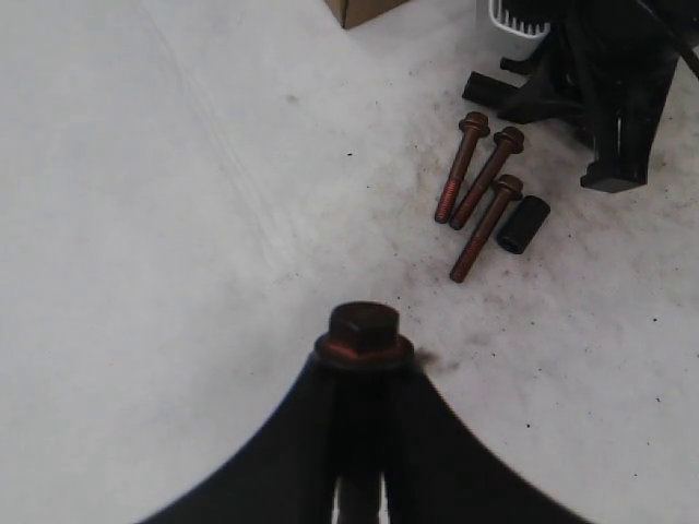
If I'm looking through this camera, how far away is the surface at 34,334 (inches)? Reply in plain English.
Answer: Seen from the camera, the surface at 34,334 lies at a depth of 12.3 in.
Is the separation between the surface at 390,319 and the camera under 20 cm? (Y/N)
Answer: Y.
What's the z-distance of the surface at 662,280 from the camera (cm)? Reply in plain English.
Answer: The z-distance from the camera to the surface at 662,280 is 33.8 cm.
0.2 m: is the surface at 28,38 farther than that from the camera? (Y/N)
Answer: Y.
